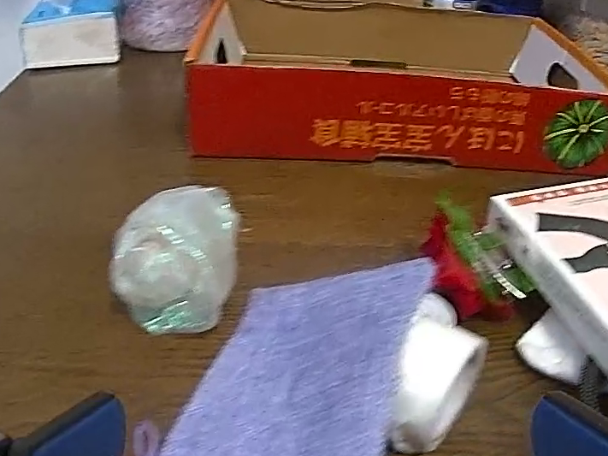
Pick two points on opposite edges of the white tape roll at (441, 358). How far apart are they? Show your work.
Real size ≈ 5.2 cm
Edge pixels: (409, 452), (453, 326)
Size in pixels = √((453 − 409)² + (452 − 326)²) = 133 px
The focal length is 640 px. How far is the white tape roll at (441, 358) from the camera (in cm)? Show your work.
Distance from the camera = focal length × real size / size in pixels = 640 × 5.2 / 133 = 25.0 cm
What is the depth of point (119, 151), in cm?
45.3
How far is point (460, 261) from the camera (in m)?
0.305
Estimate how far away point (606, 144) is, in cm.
45.3
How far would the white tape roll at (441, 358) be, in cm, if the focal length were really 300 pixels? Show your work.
Distance from the camera = focal length × real size / size in pixels = 300 × 5.2 / 133 = 11.7 cm
